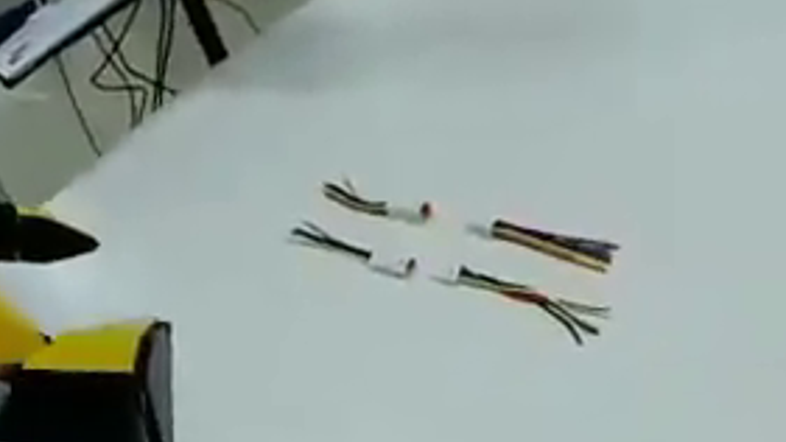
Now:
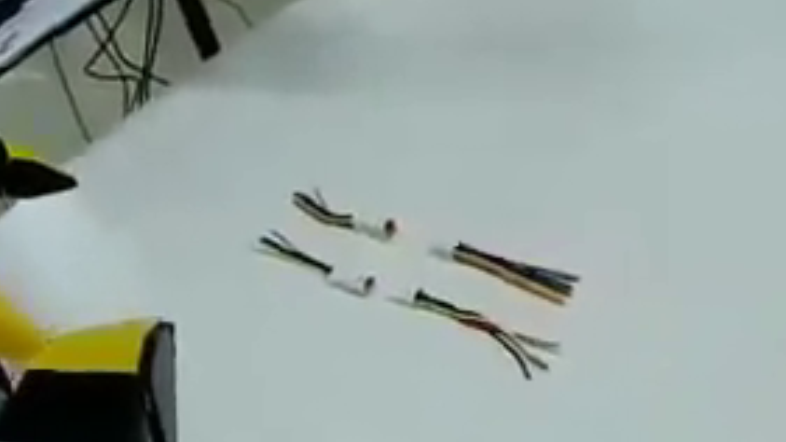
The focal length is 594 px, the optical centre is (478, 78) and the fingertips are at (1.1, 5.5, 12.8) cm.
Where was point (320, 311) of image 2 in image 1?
[359, 296]
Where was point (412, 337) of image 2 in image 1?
[454, 314]
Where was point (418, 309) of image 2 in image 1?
[462, 286]
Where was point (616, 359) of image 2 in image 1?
[661, 321]
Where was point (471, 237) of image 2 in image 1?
[506, 215]
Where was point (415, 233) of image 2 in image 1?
[451, 214]
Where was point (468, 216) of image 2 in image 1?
[501, 196]
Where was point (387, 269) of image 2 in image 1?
[427, 251]
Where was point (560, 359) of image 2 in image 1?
[610, 323]
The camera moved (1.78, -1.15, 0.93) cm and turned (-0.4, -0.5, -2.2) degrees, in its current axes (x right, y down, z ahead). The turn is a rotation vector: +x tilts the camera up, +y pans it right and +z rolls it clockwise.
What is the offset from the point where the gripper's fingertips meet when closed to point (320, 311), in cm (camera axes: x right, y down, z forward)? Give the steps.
In image 1: (359, 296)
Lens distortion: too large to triangulate
Depth ≈ 28.3 cm
Right of the camera ≈ -8.2 cm
Down from the camera ≈ 12.1 cm
Offset = (right, down, depth) − fingertips = (-8.2, 12.1, 28.3) − (1.1, 5.5, 12.8) = (-9.3, 6.6, 15.5) cm
Between the fingers? no
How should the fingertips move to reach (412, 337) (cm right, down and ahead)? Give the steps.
In image 1: (454, 314)
Lens distortion: too large to triangulate
Depth ≈ 25.7 cm
Right of the camera ≈ -3.1 cm
Down from the camera ≈ 12.1 cm
Offset = (right, down, depth) − fingertips = (-3.1, 12.1, 25.7) − (1.1, 5.5, 12.8) = (-4.2, 6.6, 12.9) cm
Between the fingers? no
